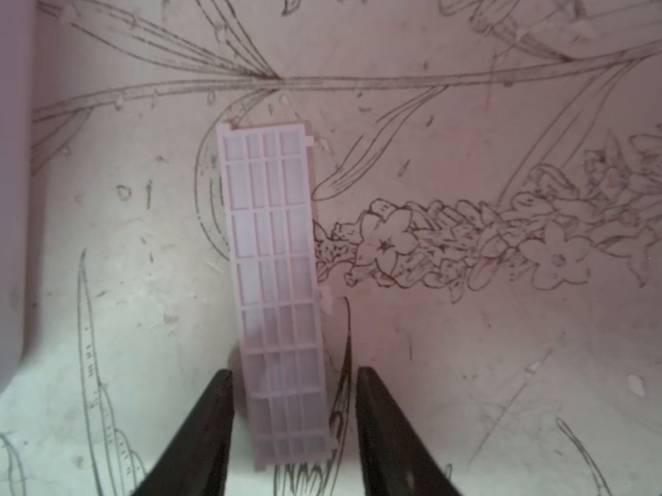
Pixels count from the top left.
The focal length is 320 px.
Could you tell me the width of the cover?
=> roughly 2.5 centimetres
